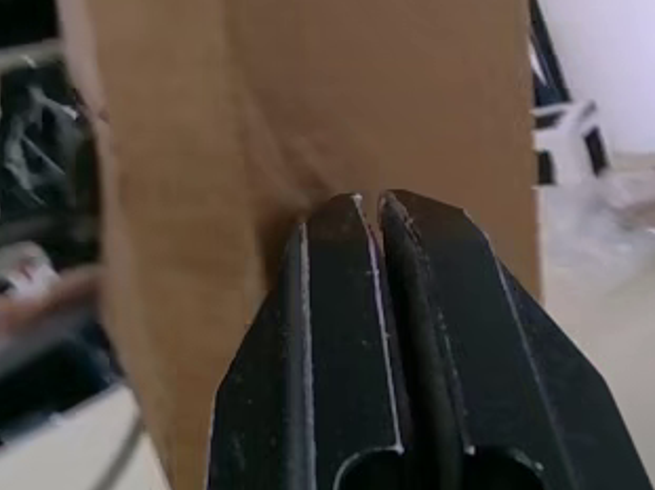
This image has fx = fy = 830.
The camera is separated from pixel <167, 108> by 97 millimetres.
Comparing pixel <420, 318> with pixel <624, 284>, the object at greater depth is pixel <624, 284>.
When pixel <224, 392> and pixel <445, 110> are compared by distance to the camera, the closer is pixel <224, 392>.
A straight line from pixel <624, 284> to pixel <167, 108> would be 540 millimetres long.
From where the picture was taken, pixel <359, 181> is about 106 millimetres away.
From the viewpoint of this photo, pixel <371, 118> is 109 millimetres away.
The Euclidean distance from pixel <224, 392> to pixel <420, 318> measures 17 millimetres.
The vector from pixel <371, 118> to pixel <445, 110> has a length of 19 millimetres.
